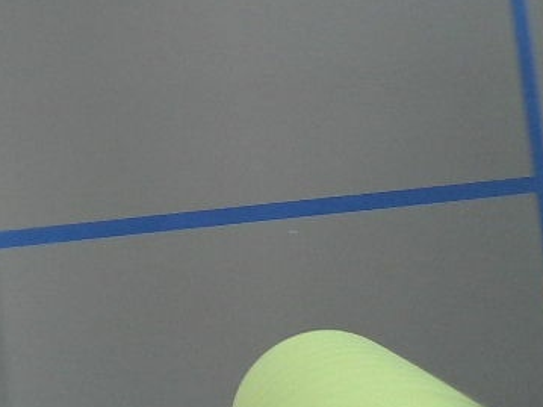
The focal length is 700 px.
<question>100 centimeters: is the point at (516,327) farther than that from the camera?
[A] No [B] Yes</question>
<answer>[A]</answer>
<question>Estimate the real-world distance between the point at (127,83) and the point at (445,112).
[A] 19.1 centimeters [B] 28.5 centimeters</question>
<answer>[A]</answer>
<question>Based on this photo, what's the distance between the point at (409,8) and the point at (183,20)?
[A] 13.6 centimeters [B] 7.2 centimeters [C] 25.6 centimeters [D] 3.9 centimeters</question>
<answer>[A]</answer>
<question>Estimate, in the real 3D scene, the distance from the point at (366,192) to the point at (516,327).
[A] 12.2 centimeters [B] 23.9 centimeters [C] 46.6 centimeters [D] 6.2 centimeters</question>
<answer>[A]</answer>
<question>how far away is the point at (409,8) from the camera in this shot
[A] 43.2 centimeters [B] 25.5 centimeters</question>
<answer>[A]</answer>
<question>The point at (445,112) — depth?
[A] 43.6 centimeters [B] 22.1 centimeters [C] 11.2 centimeters [D] 86.1 centimeters</question>
<answer>[A]</answer>
<question>If I'm looking through this camera, how far away is the point at (183,20)?
[A] 10.0 centimeters [B] 40.6 centimeters [C] 25.5 centimeters [D] 16.0 centimeters</question>
<answer>[B]</answer>
<question>The point at (127,83) is how far from the camera?
[A] 40.0 centimeters [B] 160.0 centimeters [C] 80.0 centimeters [D] 20.0 centimeters</question>
<answer>[A]</answer>
